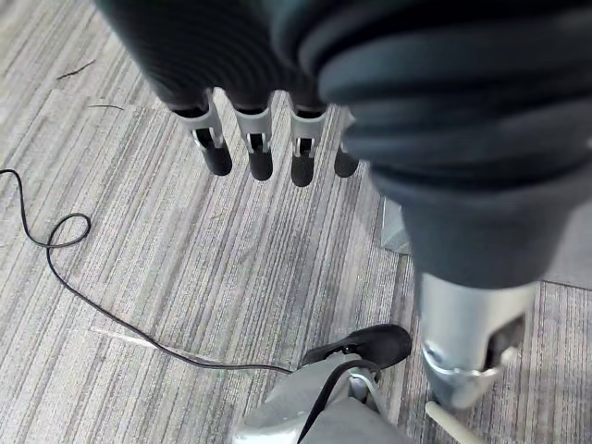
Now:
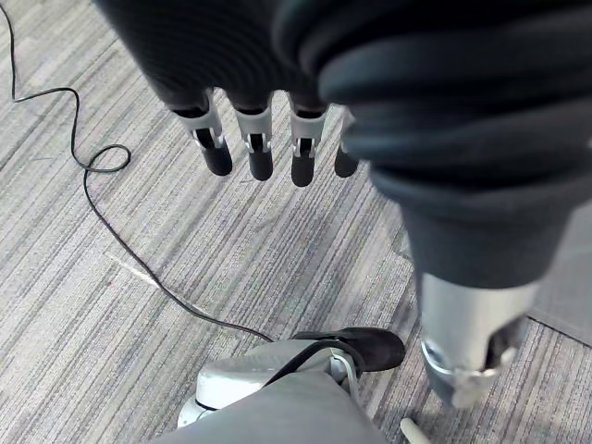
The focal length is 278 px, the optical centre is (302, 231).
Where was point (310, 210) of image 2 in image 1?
[287, 228]
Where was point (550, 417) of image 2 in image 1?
[554, 360]
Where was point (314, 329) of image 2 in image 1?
[322, 343]
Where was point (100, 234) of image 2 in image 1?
[80, 310]
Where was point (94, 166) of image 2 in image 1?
[55, 242]
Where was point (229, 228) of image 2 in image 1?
[212, 267]
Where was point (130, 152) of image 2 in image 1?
[89, 217]
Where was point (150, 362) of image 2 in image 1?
[168, 425]
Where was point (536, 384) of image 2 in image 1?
[533, 334]
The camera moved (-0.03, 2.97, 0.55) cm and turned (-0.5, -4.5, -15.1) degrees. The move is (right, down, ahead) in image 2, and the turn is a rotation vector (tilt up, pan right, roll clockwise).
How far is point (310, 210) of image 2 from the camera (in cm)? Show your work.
In image 1: (287, 228)
Lens distortion: small
With the camera's turn undone = (287, 228) rotated by (0.5, 4.5, 15.1) degrees = (310, 225)
Parallax in y = 225 - 210 = 15 px
Pixels from centre = 225 - 231 = -6 px
Depth = (focal length * move down - pixels from centre * move ahead) / parallax = (278 * 2.97 - (-6) * 0.55) / 15 = (825.66 - (-3.3)) / 15 = 828.96 / 15 = 55.3 cm
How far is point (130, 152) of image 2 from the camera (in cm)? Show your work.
In image 1: (89, 217)
Lens distortion: small
With the camera's turn undone = (89, 217) rotated by (0.5, 4.5, 15.1) degrees = (132, 166)
Parallax in y = 166 - 152 = 14 px
Pixels from centre = 166 - 231 = -65 px
Depth = (focal length * move down - pixels from centre * move ahead) / parallax = (278 * 2.97 - (-65) * 0.55) / 14 = (825.66 - (-35.75)) / 14 = 861.41 / 14 = 61.5 cm
